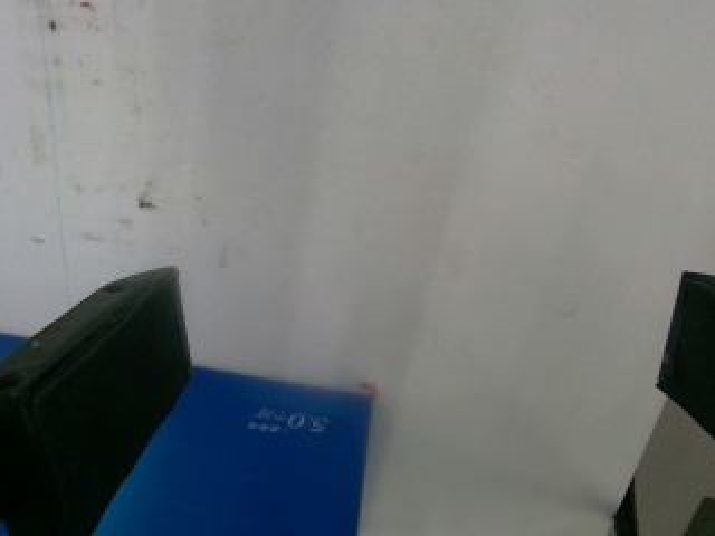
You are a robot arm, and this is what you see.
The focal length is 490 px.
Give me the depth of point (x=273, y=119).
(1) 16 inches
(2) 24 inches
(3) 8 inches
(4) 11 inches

(3) 8 inches

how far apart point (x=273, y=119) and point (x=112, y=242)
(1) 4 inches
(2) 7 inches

(1) 4 inches

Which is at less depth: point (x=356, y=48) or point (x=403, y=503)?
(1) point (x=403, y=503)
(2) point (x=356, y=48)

(2) point (x=356, y=48)

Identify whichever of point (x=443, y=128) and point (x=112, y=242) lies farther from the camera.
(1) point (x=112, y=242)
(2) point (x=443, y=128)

(1) point (x=112, y=242)

